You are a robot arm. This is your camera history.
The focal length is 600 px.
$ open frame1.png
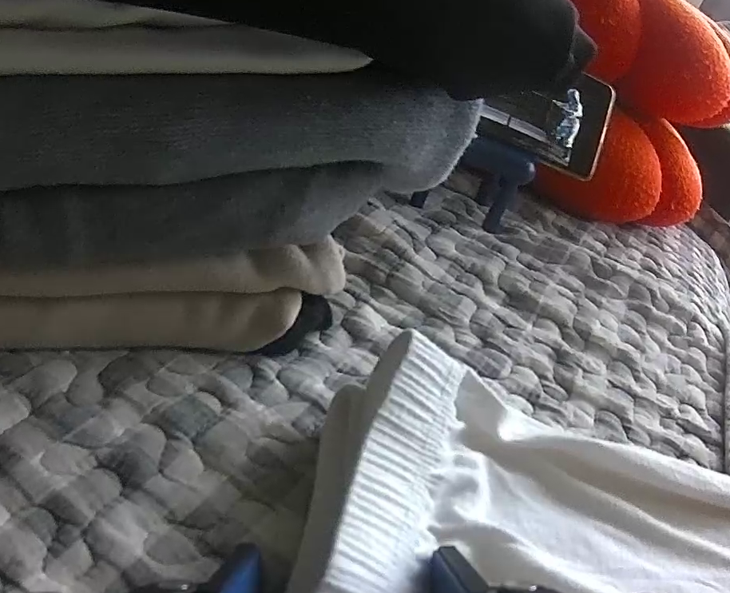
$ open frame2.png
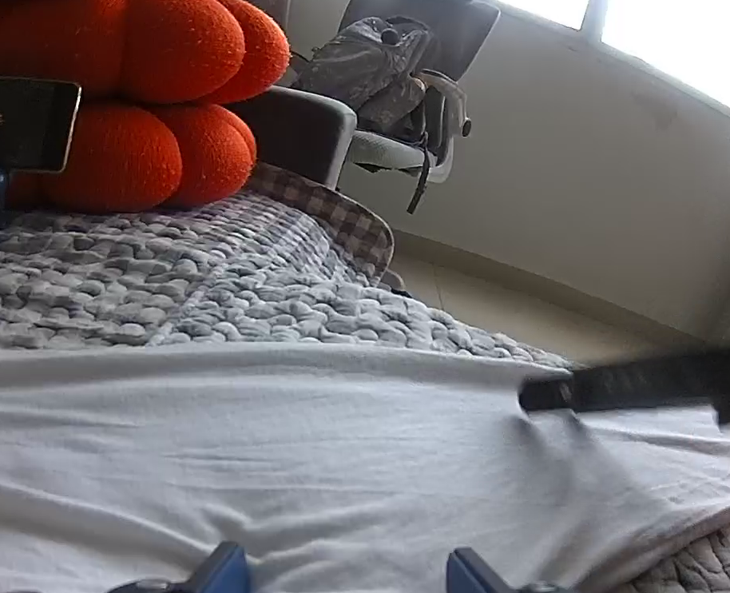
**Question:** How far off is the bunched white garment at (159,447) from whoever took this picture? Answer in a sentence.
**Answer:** That's 18.5 centimetres.

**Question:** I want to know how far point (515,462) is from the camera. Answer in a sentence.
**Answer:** It's about 23.0 centimetres away.

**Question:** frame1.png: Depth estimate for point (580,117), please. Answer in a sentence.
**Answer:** That's 37.9 centimetres.

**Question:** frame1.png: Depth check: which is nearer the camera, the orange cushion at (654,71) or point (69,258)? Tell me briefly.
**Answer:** Point (69,258).

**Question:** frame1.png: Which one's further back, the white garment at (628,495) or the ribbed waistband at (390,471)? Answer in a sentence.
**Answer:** The farther one is the white garment.

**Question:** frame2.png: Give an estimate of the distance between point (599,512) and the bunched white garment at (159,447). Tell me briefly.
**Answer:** Looks like 15.7 centimetres.

